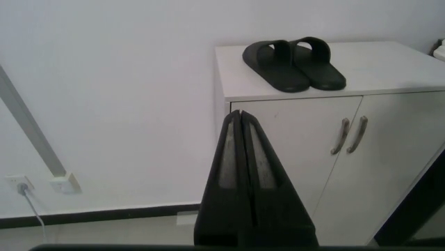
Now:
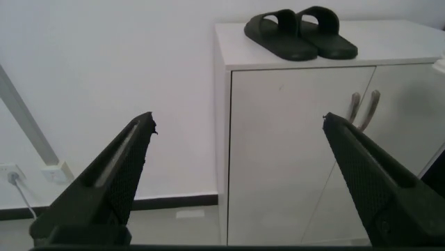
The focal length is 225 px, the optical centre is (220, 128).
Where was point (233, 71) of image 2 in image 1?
[232, 102]
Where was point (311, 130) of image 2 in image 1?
[304, 151]
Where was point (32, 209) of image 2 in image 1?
[39, 217]
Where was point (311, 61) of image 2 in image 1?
[304, 92]
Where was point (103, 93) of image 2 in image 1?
[109, 109]
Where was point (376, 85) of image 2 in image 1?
[363, 112]
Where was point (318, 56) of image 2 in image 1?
[310, 87]
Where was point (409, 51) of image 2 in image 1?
[394, 80]
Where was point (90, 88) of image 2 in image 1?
[97, 105]
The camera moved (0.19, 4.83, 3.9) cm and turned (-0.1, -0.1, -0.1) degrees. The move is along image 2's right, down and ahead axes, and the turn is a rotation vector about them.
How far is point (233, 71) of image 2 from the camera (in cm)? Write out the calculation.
In image 1: (232, 102)
Lens distortion: small
With the camera's turn undone = (232, 102) rotated by (0.1, 0.1, 0.1) degrees = (232, 102)
Disparity in y = 102 − 71 = 31 px
Pixels from centre = 102 − 128 = -26 px
Depth = (focal length × move down − pixels from centre × move ahead) ÷ disparity = (225 × 4.83 − (-26) × 3.9) ÷ 31 = (1086.75 − (-101.4)) ÷ 31 = 1188.15 ÷ 31 = 38.3 cm
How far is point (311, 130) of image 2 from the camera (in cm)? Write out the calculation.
In image 1: (304, 151)
Lens distortion: small
With the camera's turn undone = (304, 151) rotated by (0.1, 0.1, 0.1) degrees = (304, 151)
Disparity in y = 151 − 130 = 21 px
Pixels from centre = 151 − 128 = 23 px
Depth = (focal length × move down − pixels from centre × move ahead) ÷ disparity = (225 × 4.83 − 23 × 3.9) ÷ 21 = (1086.75 − 89.7) ÷ 21 = 997.05 ÷ 21 = 47.5 cm
